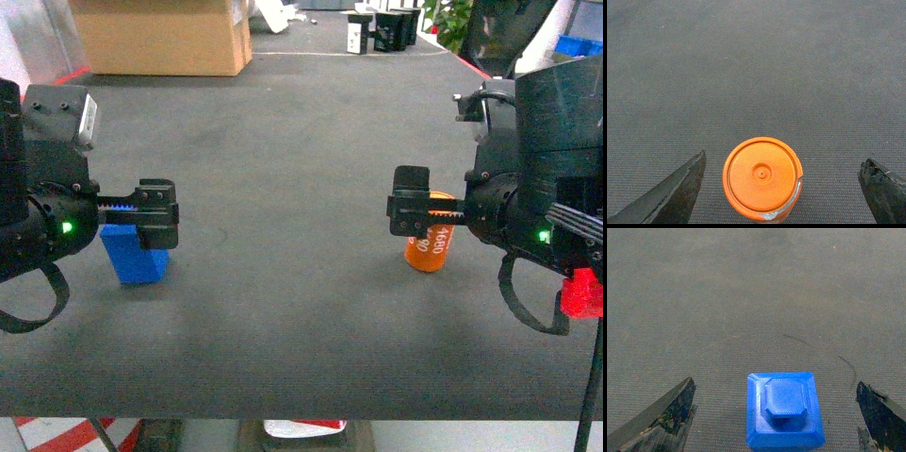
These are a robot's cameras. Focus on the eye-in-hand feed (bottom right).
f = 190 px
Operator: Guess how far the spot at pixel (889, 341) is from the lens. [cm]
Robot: about 23.3 cm
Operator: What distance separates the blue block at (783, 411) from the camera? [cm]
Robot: about 9.8 cm
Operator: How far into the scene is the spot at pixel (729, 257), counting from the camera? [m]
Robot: about 0.365 m
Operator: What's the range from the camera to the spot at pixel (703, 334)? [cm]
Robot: about 24.7 cm
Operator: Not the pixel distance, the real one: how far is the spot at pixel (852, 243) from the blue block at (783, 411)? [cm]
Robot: about 42.2 cm
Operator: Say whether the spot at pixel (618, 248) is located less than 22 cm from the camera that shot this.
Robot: no
